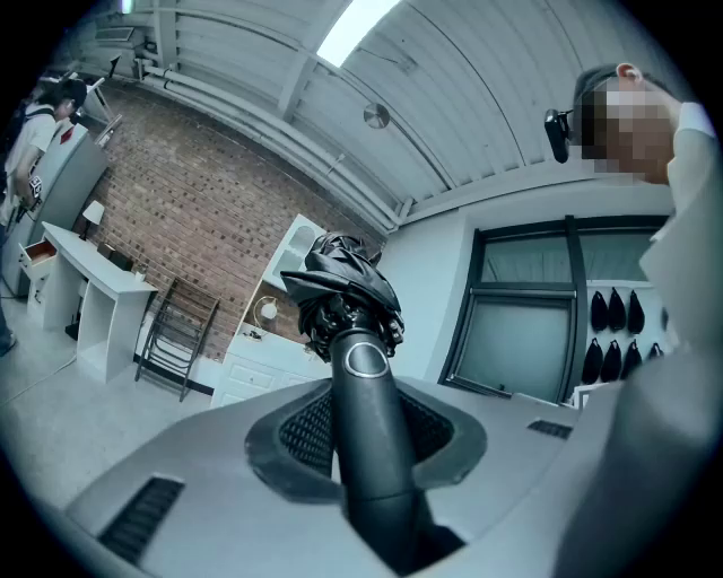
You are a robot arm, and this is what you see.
Find the distance between the bunched canopy at 341,283 and the camera. Report lengths in metres. No need to be exact. Number only. -> 0.1
Which would the camera see as farther away: the dark handle at 367,430 or the spot at pixel 482,243? -> spot at pixel 482,243
Verify: the spot at pixel 426,202 has smaller depth from the camera than the spot at pixel 257,388. Yes or no? -> no
How much more depth does the spot at pixel 257,320 have than the spot at pixel 356,271 (metres)? No need to be exact. Number only. -> 1.4
In three-dimensional space, how far apart are the spot at pixel 482,243 and the bunched canopy at 341,283 (metres)? No need to be exact. Number only. -> 2.1
